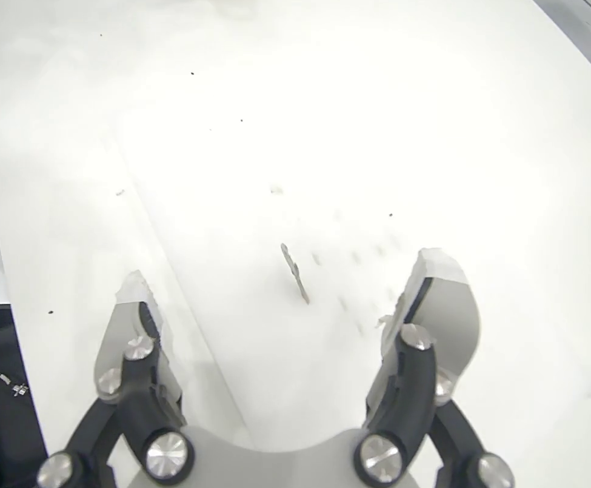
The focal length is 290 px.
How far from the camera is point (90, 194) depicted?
0.16 metres

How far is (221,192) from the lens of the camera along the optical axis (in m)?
0.17

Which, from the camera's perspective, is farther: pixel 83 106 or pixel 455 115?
pixel 455 115

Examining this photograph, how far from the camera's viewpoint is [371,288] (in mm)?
170

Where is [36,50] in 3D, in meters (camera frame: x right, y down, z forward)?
(-0.188, -0.143, 0.188)

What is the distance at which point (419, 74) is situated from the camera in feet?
0.84

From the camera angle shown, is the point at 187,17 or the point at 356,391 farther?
the point at 187,17

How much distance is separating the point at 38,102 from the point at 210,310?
0.18 m

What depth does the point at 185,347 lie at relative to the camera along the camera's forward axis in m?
0.14

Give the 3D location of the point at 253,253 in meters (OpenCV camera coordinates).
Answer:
(-0.022, 0.005, 0.164)

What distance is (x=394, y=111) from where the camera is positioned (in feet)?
0.76

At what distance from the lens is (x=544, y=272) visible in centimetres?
20.3

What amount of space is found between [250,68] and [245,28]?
4.6cm

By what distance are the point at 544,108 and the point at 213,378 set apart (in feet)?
1.20

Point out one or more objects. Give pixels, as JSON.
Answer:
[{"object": "thin silver key", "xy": [293, 270]}]

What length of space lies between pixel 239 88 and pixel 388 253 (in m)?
0.15

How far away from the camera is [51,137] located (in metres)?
0.17

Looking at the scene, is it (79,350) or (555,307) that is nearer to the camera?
(79,350)
